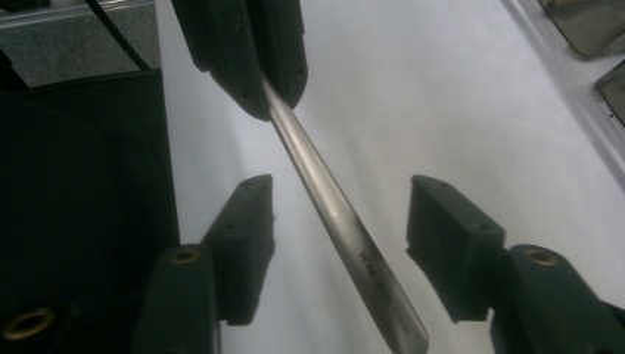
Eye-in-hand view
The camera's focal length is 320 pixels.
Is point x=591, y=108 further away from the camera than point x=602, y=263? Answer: yep
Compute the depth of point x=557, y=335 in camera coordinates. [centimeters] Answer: about 4.6cm
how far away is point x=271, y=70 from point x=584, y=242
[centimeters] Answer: about 18.2cm
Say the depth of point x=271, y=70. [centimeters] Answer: about 9.7cm
